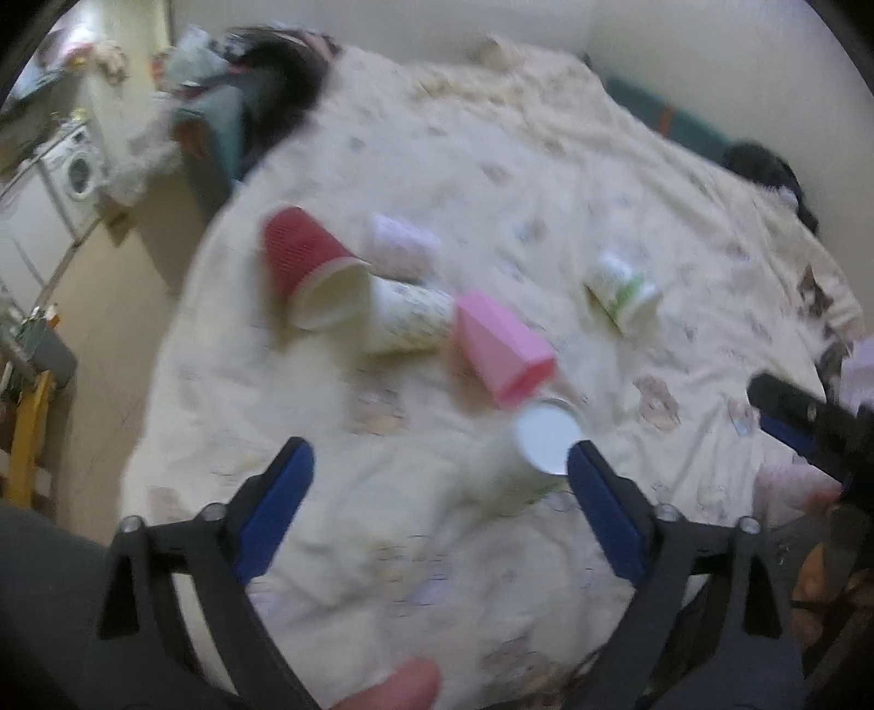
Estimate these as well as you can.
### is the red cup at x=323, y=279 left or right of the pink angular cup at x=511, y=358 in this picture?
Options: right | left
left

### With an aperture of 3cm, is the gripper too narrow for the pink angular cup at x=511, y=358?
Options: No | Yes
Yes

